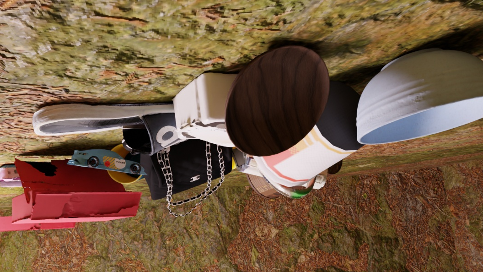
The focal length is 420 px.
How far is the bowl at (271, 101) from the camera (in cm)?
42.9
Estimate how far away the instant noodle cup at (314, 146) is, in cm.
57.3
